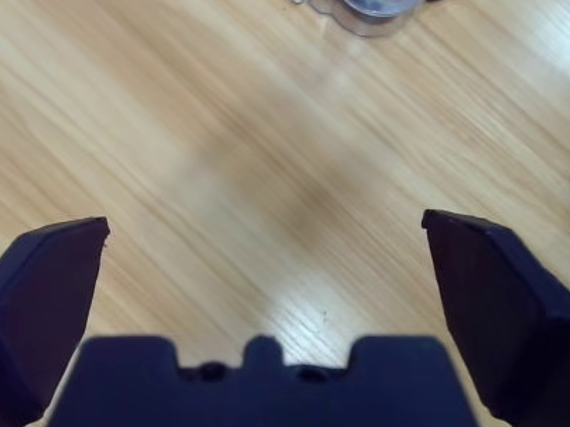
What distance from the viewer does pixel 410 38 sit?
318mm

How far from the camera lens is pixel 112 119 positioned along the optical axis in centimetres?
29.7

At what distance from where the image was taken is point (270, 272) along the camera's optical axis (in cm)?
28.9

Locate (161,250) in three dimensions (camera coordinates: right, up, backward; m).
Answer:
(-0.085, -0.026, -0.287)

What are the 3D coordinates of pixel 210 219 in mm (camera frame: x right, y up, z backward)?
(-52, -4, -292)

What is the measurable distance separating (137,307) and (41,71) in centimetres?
18.3

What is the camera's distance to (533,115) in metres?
0.316

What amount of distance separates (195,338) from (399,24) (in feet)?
0.859

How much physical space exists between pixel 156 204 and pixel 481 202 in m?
0.229

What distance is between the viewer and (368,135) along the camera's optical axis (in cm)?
30.7

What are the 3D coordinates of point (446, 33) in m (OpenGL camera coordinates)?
(0.117, 0.130, -0.320)

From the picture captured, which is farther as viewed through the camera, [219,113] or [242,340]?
[219,113]

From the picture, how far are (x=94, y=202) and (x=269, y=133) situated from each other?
132 millimetres

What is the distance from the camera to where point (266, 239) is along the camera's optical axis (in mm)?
292

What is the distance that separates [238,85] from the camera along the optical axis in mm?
306

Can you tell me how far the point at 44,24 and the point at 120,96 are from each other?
0.256 feet

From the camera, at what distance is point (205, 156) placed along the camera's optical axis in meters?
0.298

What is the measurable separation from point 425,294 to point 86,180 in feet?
0.817

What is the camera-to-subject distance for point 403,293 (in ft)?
0.962

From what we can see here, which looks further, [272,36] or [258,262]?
[272,36]
